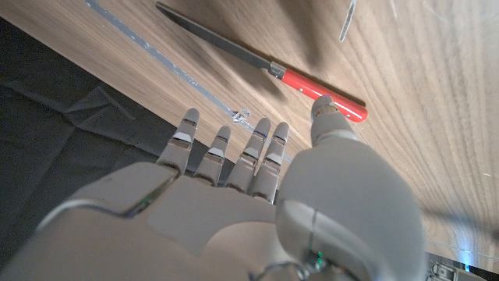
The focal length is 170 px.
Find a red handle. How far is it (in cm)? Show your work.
Position in the image: (354, 112)
Edge pixels: (283, 76), (366, 117)
Size in pixels = √((366 − 283)² + (117 − 76)²) = 93 px
Physical size ≈ 8.4 cm
Depth = focal length × physical size / size in pixels = 170 × 8.4 / 93 = 15.4 cm
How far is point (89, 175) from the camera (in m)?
0.377
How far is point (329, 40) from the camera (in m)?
0.123
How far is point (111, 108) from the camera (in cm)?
40.4
